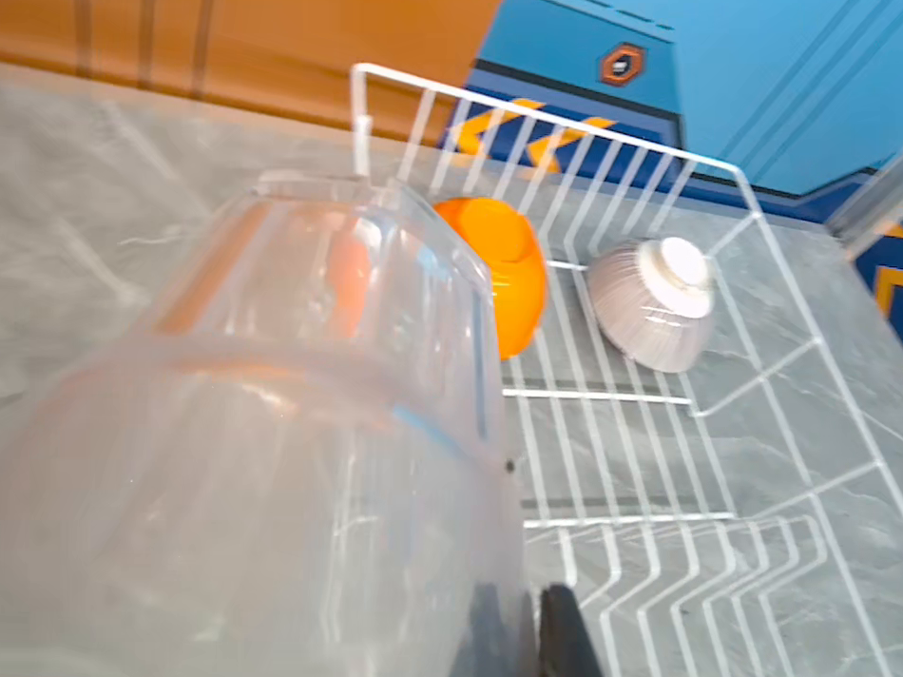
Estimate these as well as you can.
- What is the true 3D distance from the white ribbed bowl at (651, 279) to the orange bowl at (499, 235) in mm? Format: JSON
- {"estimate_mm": 140}
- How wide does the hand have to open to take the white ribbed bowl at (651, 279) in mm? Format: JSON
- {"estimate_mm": 94}
